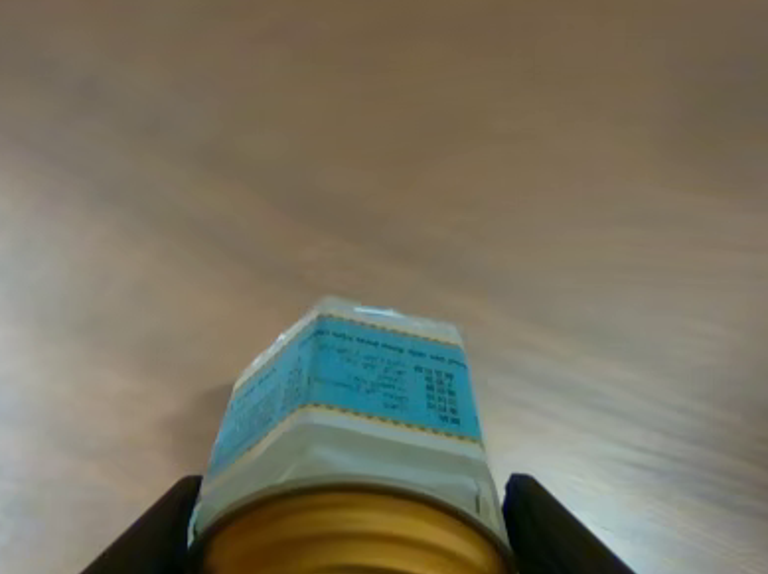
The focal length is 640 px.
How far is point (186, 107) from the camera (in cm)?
19.5
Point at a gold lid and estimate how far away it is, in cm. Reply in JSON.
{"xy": [358, 561], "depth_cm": 6.5}
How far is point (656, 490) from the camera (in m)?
0.228
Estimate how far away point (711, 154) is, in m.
0.192
